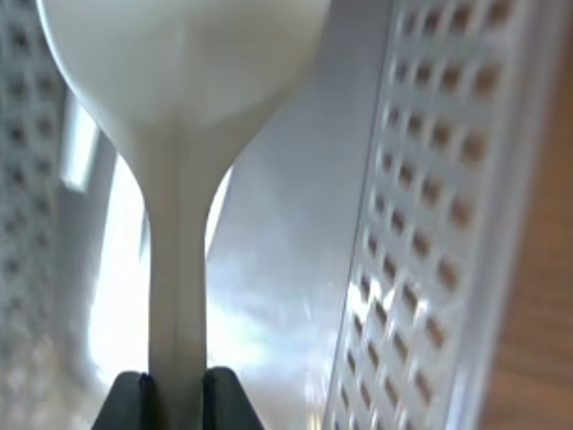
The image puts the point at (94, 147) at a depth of 20.4 cm.
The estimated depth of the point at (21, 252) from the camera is 18.4 cm.
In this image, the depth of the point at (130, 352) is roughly 22.5 cm.
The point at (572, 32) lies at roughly 20.5 cm from the camera.
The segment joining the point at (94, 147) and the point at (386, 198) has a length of 10.1 cm.
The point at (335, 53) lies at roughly 20.2 cm from the camera.
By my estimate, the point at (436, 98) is 20.7 cm from the camera.
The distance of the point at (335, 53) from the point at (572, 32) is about 7.1 cm.
